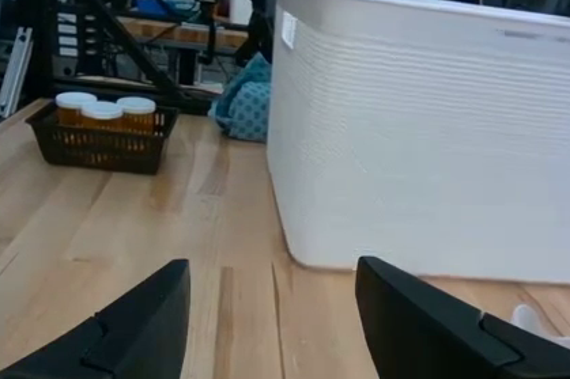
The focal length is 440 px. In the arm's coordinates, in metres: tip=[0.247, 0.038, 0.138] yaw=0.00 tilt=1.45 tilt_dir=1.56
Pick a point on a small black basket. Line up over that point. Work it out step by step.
Small black basket: pixel (75, 147)
Spot straight below the gripper: below the image
Error right in the image ≈ -0.185 m
Error up in the image ≈ 0.373 m
Image right, in the arm's axes = (cos(yaw), sin(yaw)) = (cos(0.00), sin(0.00)) = (1.000, 0.000)
Image up, in the arm's axes = (-sin(yaw), cos(yaw)) = (0.000, 1.000)
Move = error right × image right + error up × image up = -0.185 × (1.000, 0.000) + 0.373 × (0.000, 1.000) = (-0.185, 0.373) m
New position = tip + move = (0.247, 0.038) + (-0.185, 0.373) = (0.062, 0.411) m
Distance to move = √((-0.185)² + 0.373²) = 0.416 m
Lined up before the move (within 0.02 m)? 0.416 ≥ 0.02, so no
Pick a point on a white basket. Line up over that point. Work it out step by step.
White basket: pixel (475, 131)
Spot straight below the gripper: below the image
Error right in the image ≈ 0.160 m
Error up in the image ≈ 0.220 m
Image right, in the arm's axes = (cos(yaw), sin(yaw)) = (cos(0.00), sin(0.00)) = (1.000, 0.000)
Image up, in the arm's axes = (-sin(yaw), cos(yaw)) = (0.000, 1.000)
Move = error right × image right + error up × image up = 0.160 × (1.000, 0.000) + 0.220 × (0.000, 1.000) = (0.160, 0.220) m
New position = tip + move = (0.247, 0.038) + (0.160, 0.220) = (0.407, 0.258) m
Distance to move = √(0.160² + 0.220²) = 0.272 m
Lined up before the move (within 0.02 m)? 0.272 ≥ 0.02, so no
